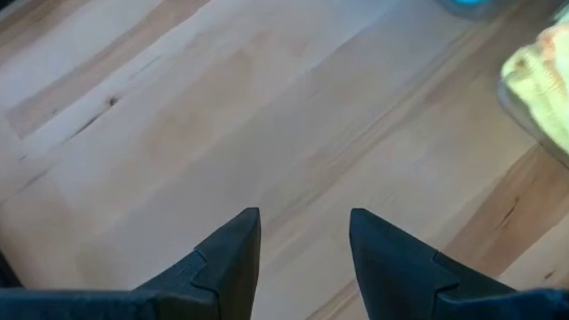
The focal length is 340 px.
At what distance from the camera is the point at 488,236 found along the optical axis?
0.212m

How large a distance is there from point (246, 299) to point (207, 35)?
20.8 cm

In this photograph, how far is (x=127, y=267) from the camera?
212 mm

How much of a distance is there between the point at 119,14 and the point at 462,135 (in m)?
0.256

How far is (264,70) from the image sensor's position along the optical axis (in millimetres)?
235

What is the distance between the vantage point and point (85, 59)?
23.9cm

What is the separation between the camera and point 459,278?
0.062 meters

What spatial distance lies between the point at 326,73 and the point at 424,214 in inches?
4.49

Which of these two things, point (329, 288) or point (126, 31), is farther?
point (126, 31)

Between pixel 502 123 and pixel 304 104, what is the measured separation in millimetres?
133

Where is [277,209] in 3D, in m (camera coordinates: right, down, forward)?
(-0.005, 0.032, 0.217)

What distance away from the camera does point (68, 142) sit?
0.228m

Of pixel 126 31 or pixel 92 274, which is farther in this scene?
pixel 126 31

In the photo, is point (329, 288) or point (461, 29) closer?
point (329, 288)

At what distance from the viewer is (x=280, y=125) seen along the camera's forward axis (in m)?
0.227

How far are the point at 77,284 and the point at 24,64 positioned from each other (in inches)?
6.34

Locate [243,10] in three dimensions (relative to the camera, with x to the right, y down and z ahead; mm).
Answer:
(-29, -107, 243)

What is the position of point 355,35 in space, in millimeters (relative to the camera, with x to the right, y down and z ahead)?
(50, -87, 238)

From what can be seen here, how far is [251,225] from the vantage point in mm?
88

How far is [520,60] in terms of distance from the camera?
210mm

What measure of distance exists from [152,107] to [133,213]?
0.240 ft
